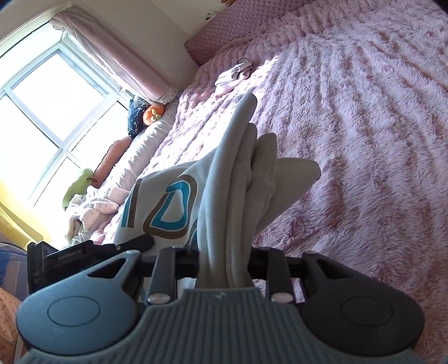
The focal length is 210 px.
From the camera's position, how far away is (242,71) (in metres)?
1.14

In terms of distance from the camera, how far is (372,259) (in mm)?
185

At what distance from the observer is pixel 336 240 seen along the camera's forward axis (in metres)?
0.23

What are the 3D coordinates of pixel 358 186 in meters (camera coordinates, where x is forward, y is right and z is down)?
(0.257, 0.198, -0.002)

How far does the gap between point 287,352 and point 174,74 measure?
1.99 m

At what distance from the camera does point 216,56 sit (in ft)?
5.10

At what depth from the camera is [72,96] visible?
5.330ft

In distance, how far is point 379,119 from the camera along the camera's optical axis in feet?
0.93

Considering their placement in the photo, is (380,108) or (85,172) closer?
(380,108)

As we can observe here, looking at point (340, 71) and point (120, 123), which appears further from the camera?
point (120, 123)

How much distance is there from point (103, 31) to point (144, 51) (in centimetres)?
43.9

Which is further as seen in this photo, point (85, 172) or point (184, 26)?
point (184, 26)

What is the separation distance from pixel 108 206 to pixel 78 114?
1.31m

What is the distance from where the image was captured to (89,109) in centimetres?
174.5

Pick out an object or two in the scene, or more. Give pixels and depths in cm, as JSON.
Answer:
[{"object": "quilted mauve headboard", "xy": [224, 33], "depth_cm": 154.7}, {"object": "small pale pink garment", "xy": [232, 75], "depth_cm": 113.7}]

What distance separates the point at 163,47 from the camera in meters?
1.62

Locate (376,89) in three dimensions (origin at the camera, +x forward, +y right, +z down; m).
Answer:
(0.324, 0.334, -0.213)

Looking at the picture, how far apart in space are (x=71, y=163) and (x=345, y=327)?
211.6 centimetres
